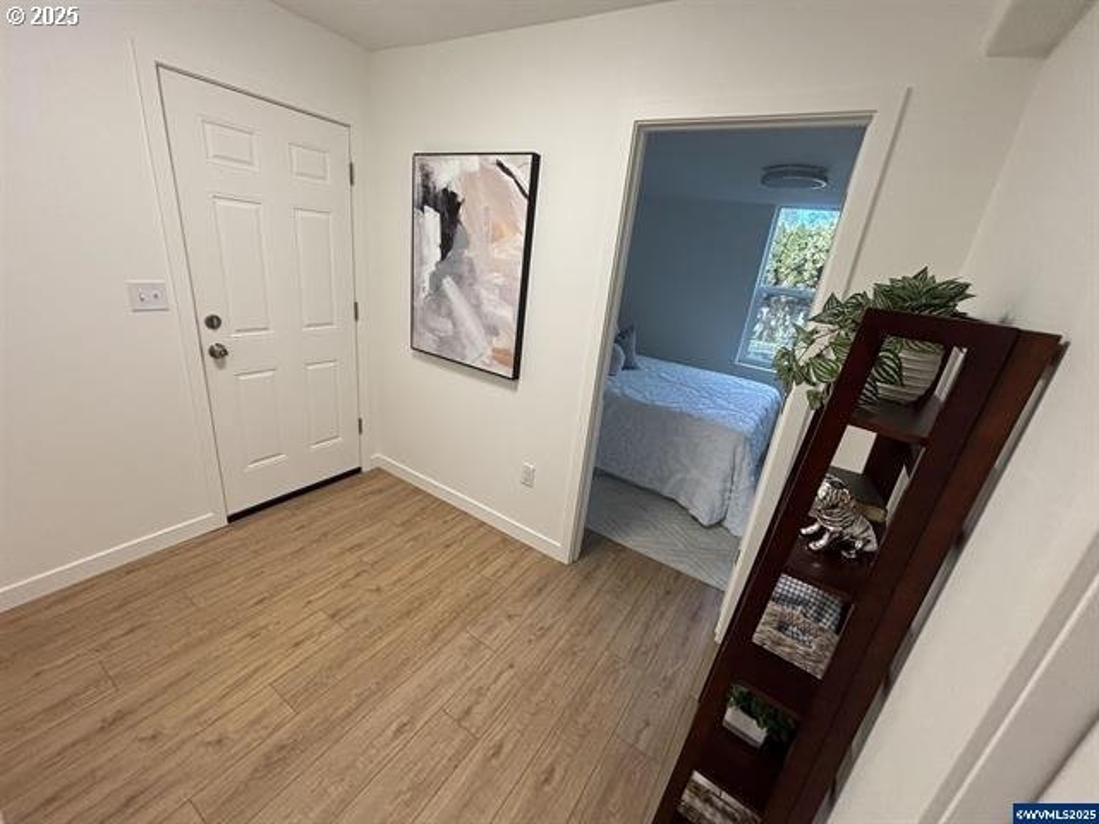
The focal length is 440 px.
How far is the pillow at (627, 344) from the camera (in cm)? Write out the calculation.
Endpoints: (627, 325), (629, 369)
Real size ≈ 37.7 cm
Size in the image = √((629 - 627)² + (369 - 325)²) = 44 px
Distance from the camera = focal length · real size / size in the image = 440 · 37.7 / 44 = 377.0 cm
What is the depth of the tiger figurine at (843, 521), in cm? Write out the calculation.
Endpoints: (832, 474), (832, 550)
Real size ≈ 15.7 cm
Size in the image = 550 - 474 = 76 px
Distance from the camera = focal length · real size / size in the image = 440 · 15.7 / 76 = 90.9 cm
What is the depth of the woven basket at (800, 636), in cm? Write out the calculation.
Endpoints: (761, 617), (831, 656)
Real size ≈ 19.1 cm
Size in the image = √((831 - 761)² + (656 - 617)²) = 80 px
Distance from the camera = focal length · real size / size in the image = 440 · 19.1 / 80 = 105.0 cm
